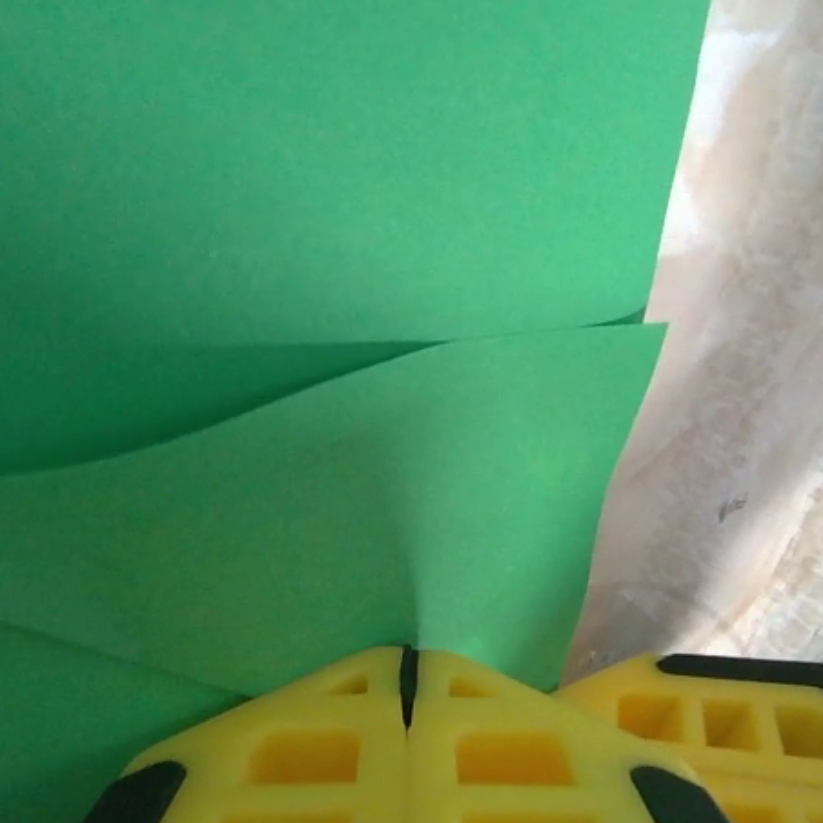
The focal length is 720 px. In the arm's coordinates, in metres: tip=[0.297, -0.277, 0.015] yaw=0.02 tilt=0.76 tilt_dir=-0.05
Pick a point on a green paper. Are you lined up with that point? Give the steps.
Green paper: pixel (410, 501)
Spot straight below the gripper: (395, 677)
Offset right in the picture ≈ 0.002 m
Offset up in the picture ≈ 0.028 m
Picture right, in the arm's axes = (cos(yaw), sin(yaw)) = (cos(0.02), sin(0.02)) = (1.000, 0.020)
Picture up, in the arm's axes = (-sin(yaw), cos(yaw)) = (-0.020, 1.000)
Move = offset right × picture right + offset up × picture up = 0.002 × (1.000, 0.020) + 0.028 × (-0.020, 1.000) = (0.001, 0.028) m
Goal = tip + move = (0.297, -0.277) + (0.001, 0.028) = (0.298, -0.249) m
Length of the move = √(0.001² + 0.028²) = 0.028 m
Lined up (within 0.02 m)? 0.028 ≥ 0.02, so no
